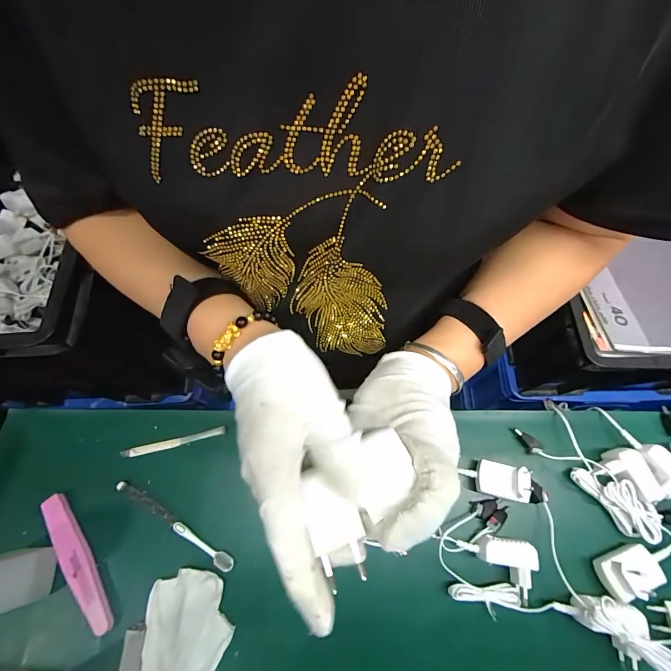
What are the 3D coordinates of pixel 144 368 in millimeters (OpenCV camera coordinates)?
(-290, 50, 512)

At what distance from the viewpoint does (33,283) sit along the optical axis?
626mm

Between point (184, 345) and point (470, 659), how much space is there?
46.9cm

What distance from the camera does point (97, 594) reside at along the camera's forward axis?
39.8cm

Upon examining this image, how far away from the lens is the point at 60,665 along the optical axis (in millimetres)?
385

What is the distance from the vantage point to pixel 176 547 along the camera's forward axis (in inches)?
16.59

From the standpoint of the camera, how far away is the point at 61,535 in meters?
0.422

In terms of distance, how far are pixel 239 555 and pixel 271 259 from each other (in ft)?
1.289

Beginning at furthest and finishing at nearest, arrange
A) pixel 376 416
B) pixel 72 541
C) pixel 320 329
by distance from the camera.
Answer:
pixel 72 541 → pixel 320 329 → pixel 376 416

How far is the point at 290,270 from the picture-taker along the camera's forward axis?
0.723ft

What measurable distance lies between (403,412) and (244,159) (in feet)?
0.559

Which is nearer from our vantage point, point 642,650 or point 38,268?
point 642,650

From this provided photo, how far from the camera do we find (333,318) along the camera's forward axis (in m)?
0.261

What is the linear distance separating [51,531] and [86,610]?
102mm

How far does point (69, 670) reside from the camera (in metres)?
0.380

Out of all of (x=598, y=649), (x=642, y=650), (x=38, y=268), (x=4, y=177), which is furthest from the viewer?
(x=4, y=177)

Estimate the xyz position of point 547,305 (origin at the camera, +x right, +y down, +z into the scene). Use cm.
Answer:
(18.1, -2.6, 28.7)

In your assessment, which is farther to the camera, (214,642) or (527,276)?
(214,642)

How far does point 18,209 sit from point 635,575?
112.6 centimetres

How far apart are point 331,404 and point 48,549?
46.7 cm

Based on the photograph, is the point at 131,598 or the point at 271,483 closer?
the point at 271,483

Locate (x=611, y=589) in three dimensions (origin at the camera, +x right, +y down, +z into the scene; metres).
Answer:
(0.308, 0.284, 0.375)

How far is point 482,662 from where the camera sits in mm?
381
